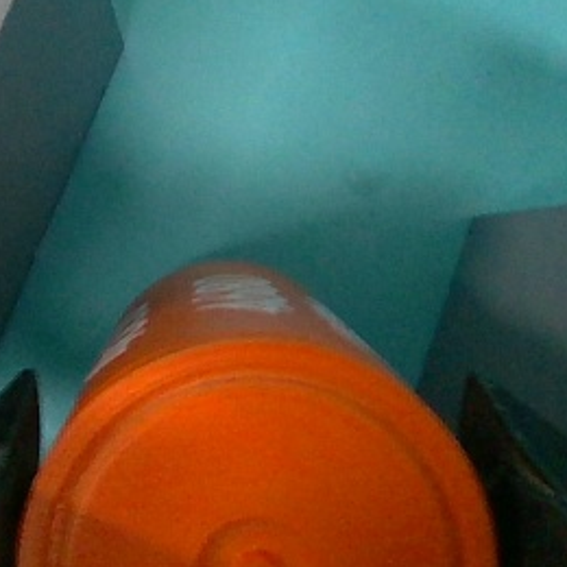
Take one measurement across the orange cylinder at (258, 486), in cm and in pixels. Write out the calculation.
Real size ≈ 4.1 cm
Endpoints: (33, 486), (480, 486)
Size in the image = 480 - 33 = 447 px
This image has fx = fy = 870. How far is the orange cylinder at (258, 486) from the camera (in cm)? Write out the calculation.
Distance = focal length * real size / size in the image = 870 * 4.1 / 447 = 8.0 cm
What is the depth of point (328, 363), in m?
0.078
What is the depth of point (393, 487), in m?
0.077
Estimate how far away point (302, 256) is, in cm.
17.0
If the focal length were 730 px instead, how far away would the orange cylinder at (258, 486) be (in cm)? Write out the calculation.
Distance = focal length * real size / size in the image = 730 * 4.1 / 447 = 6.7 cm
